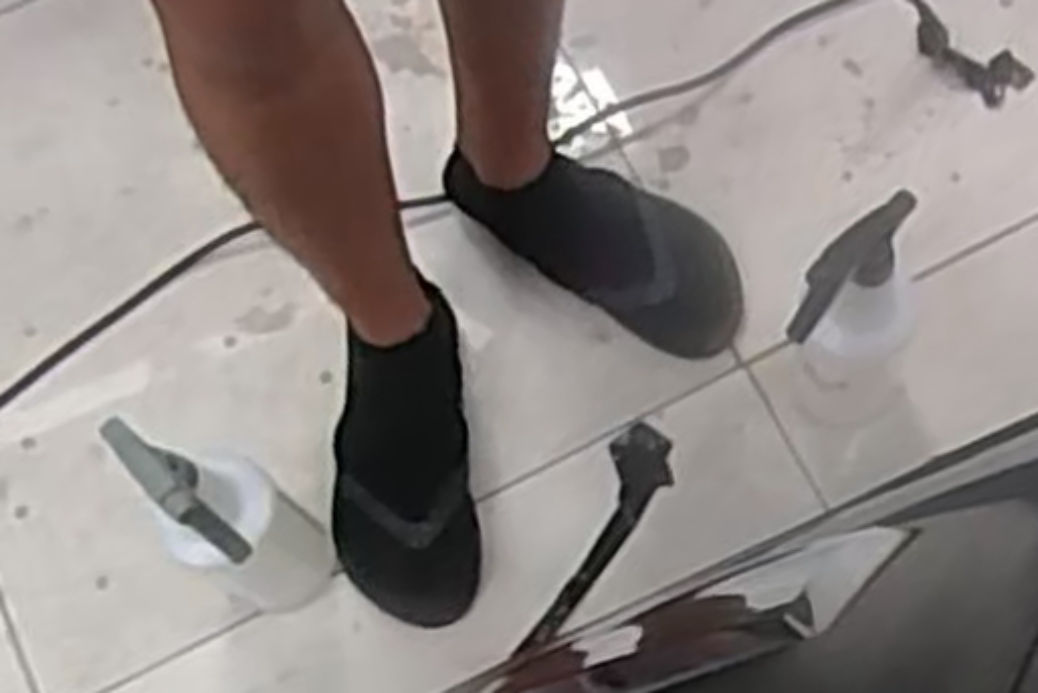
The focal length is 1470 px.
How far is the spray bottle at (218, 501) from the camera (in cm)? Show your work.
Edges: (98, 431), (331, 584)
True size ≈ 18.9 cm
Apparent size = √((331 − 98)² + (584 − 431)²) = 279 px
Distance from the camera = focal length × true size ÷ apparent size = 1470 × 18.9 ÷ 279 = 99.6 cm
